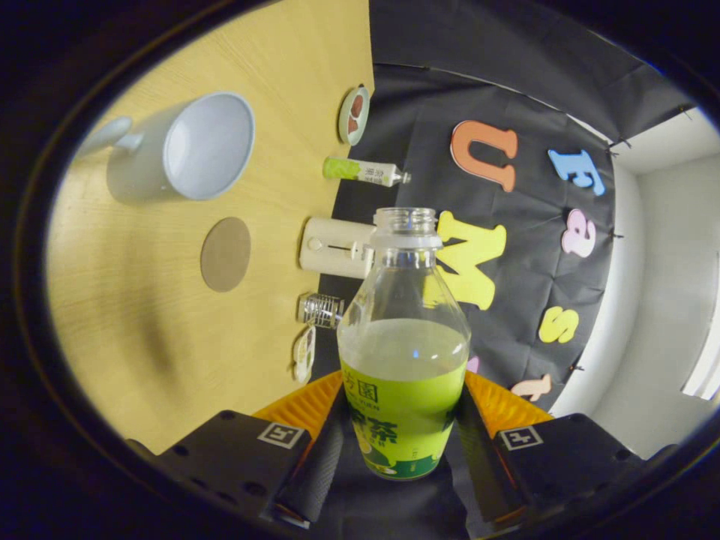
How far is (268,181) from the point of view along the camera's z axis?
14.65 inches

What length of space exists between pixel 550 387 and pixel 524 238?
947 mm

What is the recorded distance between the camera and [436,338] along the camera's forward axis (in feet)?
0.29

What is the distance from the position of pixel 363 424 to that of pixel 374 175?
1.729 ft

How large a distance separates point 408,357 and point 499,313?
2.946 feet

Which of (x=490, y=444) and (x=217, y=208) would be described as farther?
(x=217, y=208)

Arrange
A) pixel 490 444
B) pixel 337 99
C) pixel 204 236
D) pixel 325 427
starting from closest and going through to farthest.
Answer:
pixel 490 444
pixel 325 427
pixel 204 236
pixel 337 99

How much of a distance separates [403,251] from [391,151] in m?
0.78

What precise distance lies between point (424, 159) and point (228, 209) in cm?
68.1

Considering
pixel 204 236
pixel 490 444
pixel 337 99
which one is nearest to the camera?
pixel 490 444

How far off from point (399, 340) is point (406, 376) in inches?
0.66

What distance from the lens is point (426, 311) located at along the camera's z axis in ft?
0.30

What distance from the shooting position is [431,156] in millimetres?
725

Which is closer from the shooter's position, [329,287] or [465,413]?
[465,413]

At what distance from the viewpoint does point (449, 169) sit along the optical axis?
73.4 cm

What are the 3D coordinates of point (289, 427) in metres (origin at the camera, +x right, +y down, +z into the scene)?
(-0.032, 0.068, 0.071)

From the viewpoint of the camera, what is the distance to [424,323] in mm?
91

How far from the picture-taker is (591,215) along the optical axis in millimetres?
718

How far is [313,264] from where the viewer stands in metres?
0.50

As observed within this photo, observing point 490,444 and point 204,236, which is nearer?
point 490,444

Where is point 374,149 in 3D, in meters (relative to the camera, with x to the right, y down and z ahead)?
(0.030, -0.467, 0.726)

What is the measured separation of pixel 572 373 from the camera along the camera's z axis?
32.61 inches

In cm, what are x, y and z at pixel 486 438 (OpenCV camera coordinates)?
(4.3, 7.4, 6.0)
